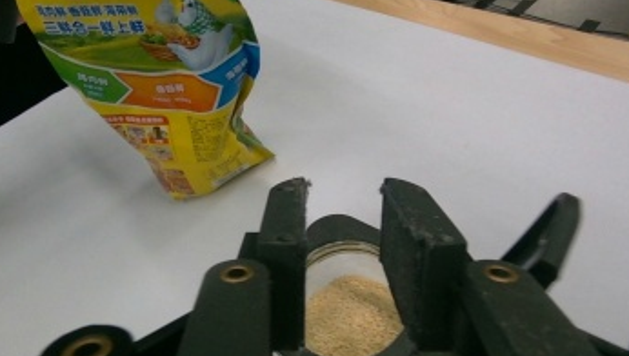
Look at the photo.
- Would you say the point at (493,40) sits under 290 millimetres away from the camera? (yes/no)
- no
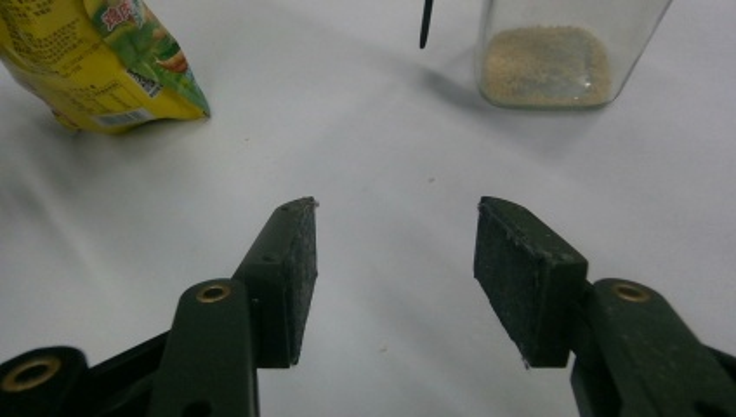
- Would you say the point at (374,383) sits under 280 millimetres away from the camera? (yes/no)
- yes
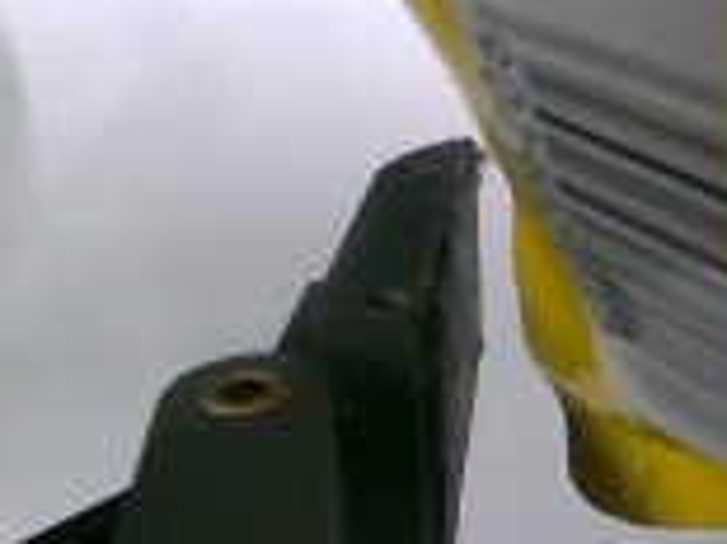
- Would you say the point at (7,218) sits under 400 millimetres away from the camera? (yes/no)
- yes
